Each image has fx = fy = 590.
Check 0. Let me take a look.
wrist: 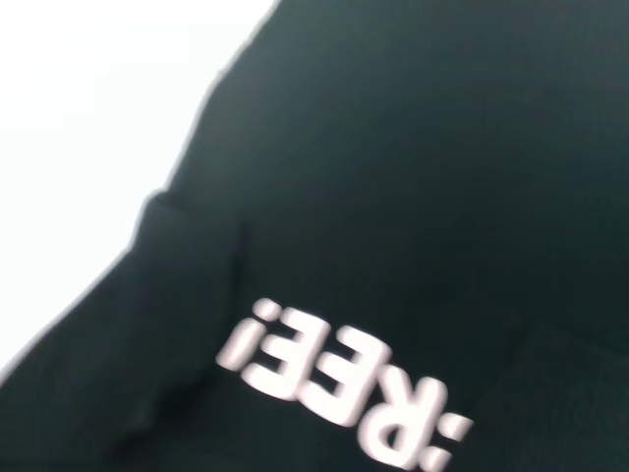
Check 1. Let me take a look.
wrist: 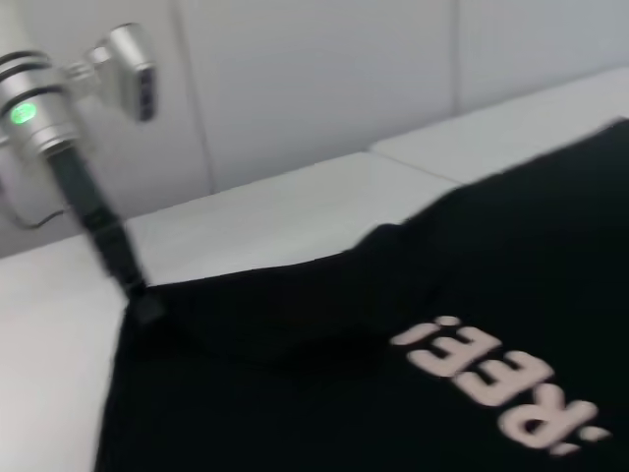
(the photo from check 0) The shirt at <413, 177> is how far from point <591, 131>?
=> 11 cm
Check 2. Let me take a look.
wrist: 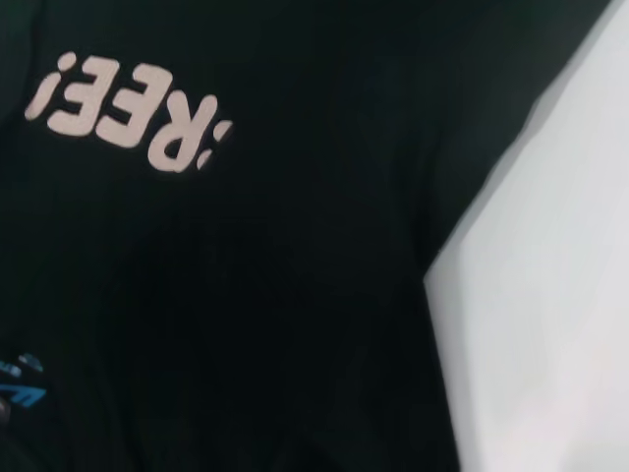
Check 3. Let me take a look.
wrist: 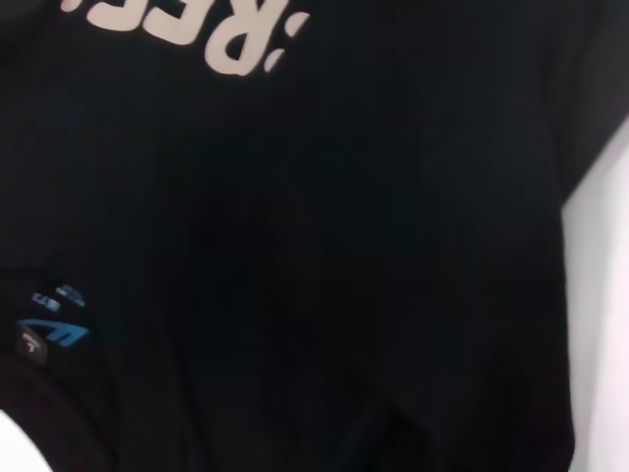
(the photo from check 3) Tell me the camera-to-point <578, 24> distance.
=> 23 cm
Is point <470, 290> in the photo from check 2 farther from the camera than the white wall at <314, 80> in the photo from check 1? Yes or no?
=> no
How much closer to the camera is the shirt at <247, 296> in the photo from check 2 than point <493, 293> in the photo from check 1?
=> 17 cm
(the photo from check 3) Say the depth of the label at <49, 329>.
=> 27 cm
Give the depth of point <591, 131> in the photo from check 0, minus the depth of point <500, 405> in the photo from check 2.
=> 13 cm
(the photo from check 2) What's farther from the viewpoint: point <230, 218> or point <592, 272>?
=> point <230, 218>
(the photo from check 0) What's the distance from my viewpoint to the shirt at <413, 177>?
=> 41 cm
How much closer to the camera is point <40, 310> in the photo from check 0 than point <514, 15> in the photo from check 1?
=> 46 cm
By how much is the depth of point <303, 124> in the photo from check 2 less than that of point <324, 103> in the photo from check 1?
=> 54 cm
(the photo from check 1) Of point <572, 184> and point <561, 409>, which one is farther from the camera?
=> point <572, 184>
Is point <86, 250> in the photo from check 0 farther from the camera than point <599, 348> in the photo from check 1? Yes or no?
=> yes
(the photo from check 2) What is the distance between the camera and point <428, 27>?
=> 32 cm
